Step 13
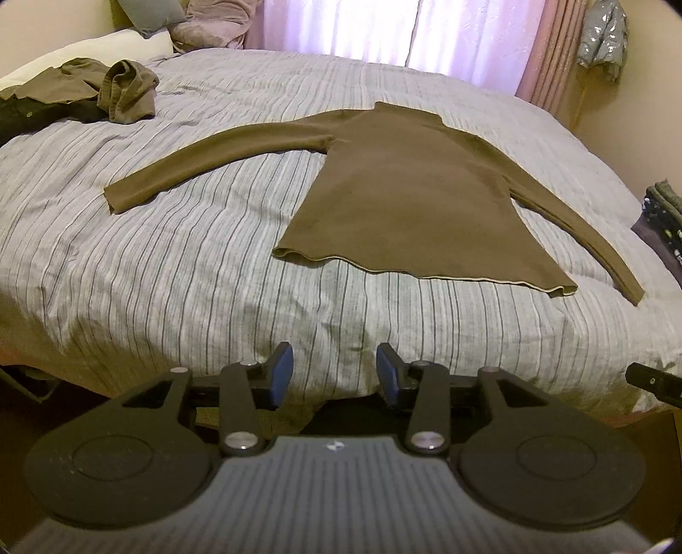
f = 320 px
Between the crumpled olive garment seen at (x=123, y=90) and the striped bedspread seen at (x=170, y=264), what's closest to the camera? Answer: the striped bedspread
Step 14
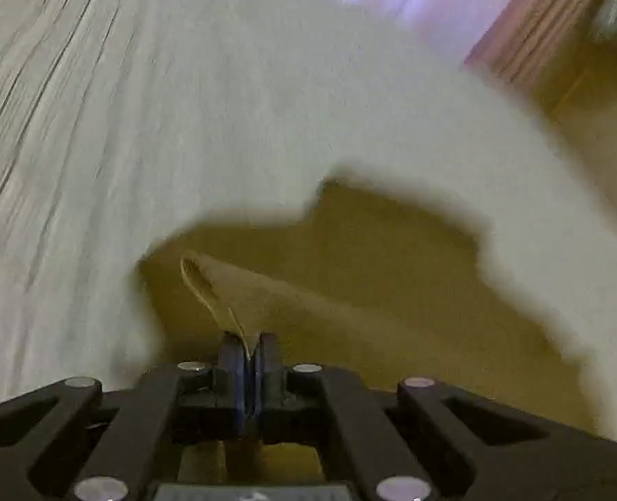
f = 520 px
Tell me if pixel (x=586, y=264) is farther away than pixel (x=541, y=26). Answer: no
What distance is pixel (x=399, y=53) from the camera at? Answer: 940 millimetres
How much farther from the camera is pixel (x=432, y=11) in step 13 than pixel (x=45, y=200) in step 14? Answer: 1176 millimetres
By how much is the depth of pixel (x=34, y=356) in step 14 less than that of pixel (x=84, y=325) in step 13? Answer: 96 millimetres
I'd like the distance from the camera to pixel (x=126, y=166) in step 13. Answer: 410 millimetres
